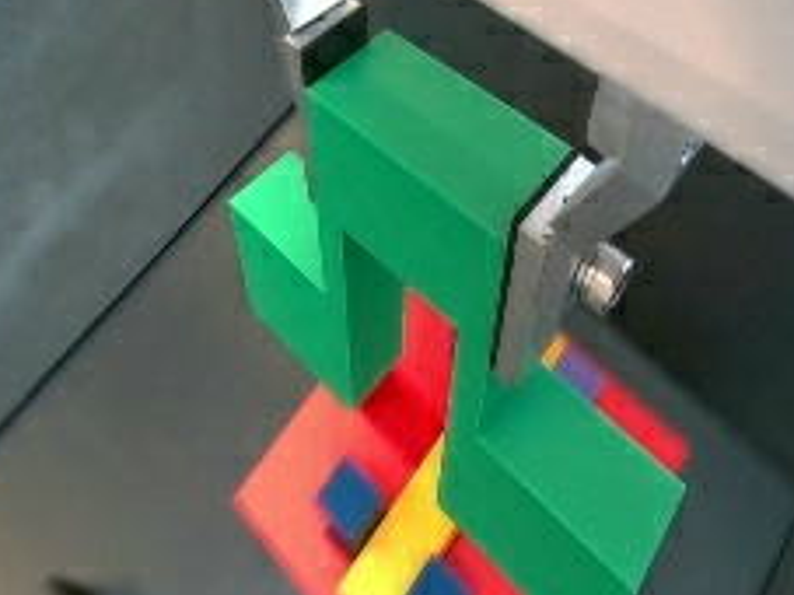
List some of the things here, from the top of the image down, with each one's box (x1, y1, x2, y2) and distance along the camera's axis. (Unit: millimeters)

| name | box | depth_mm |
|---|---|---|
| blue block | [556, 346, 605, 402] | 345 |
| red board | [595, 378, 689, 472] | 396 |
| blue block | [318, 458, 381, 556] | 329 |

